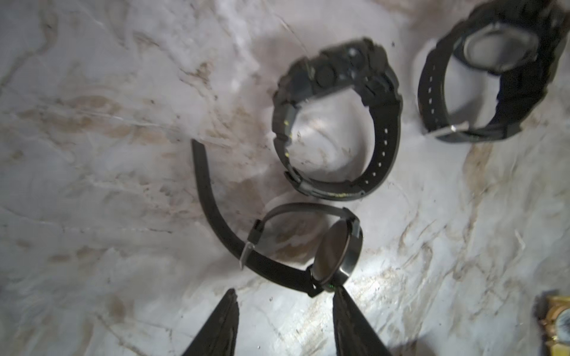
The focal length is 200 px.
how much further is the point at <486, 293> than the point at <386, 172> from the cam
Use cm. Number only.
3.8
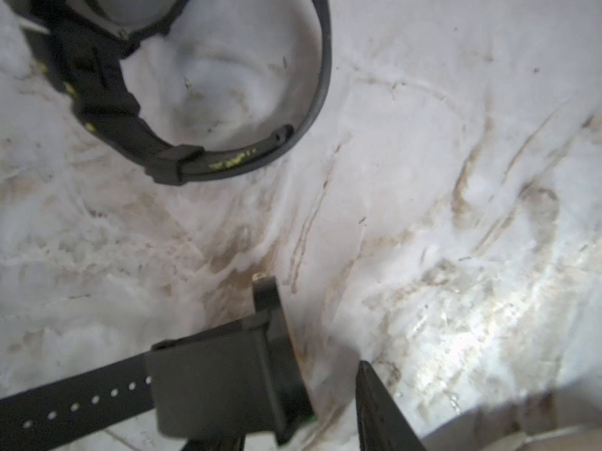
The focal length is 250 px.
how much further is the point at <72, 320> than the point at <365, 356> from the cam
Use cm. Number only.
2.3
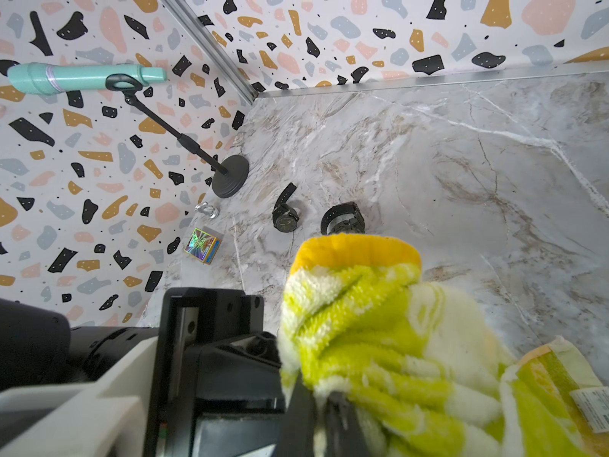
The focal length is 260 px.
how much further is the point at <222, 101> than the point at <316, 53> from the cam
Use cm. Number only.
18.9
